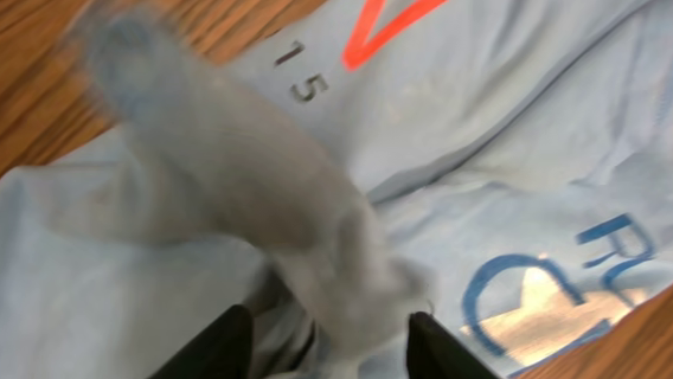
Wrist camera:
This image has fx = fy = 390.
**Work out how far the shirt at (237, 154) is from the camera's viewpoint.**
roughly 15.1 centimeters

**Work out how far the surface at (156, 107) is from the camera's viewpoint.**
roughly 15.0 centimeters

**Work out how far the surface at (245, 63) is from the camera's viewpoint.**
roughly 16.6 centimeters

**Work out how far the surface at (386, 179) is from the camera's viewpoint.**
roughly 17.7 centimeters

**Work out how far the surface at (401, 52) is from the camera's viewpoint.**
roughly 17.1 centimeters

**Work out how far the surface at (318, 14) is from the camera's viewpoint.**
roughly 17.0 centimeters

